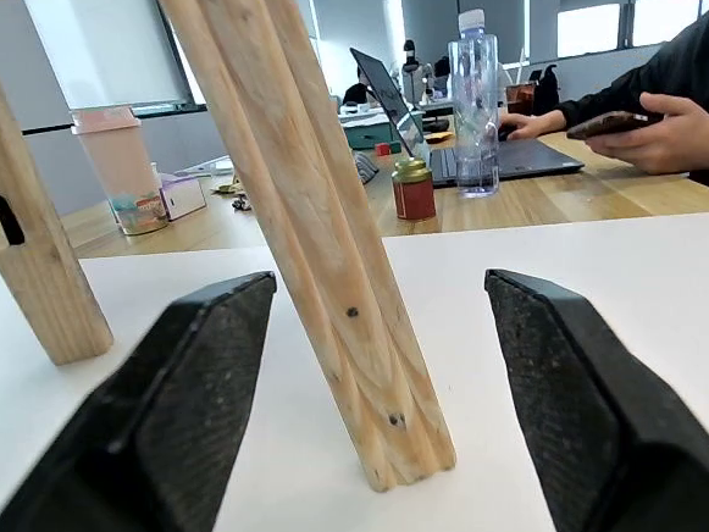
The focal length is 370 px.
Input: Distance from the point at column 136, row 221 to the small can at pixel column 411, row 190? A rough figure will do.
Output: It's about 44 cm.
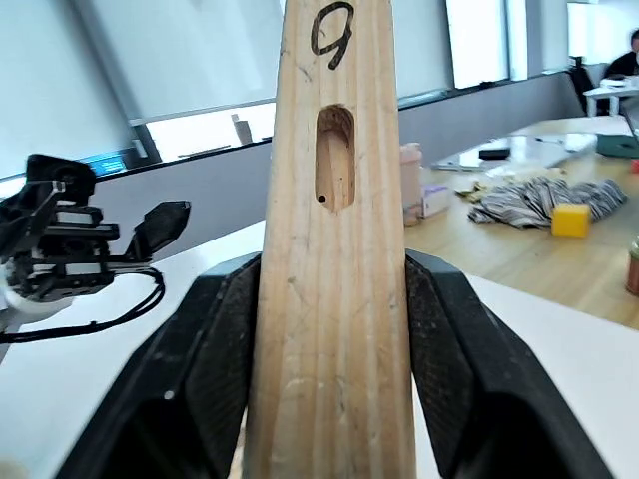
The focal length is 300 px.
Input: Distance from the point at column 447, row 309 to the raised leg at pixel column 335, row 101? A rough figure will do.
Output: It's about 7 cm.
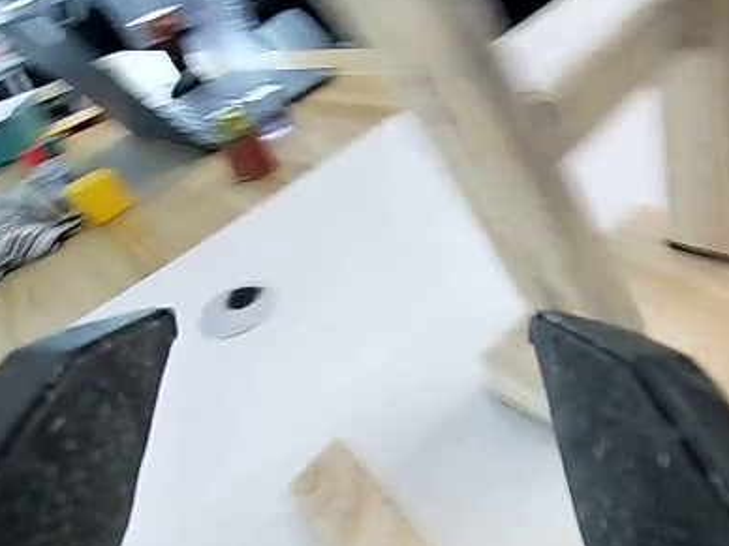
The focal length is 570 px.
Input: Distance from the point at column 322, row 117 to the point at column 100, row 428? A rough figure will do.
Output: It's about 62 cm.
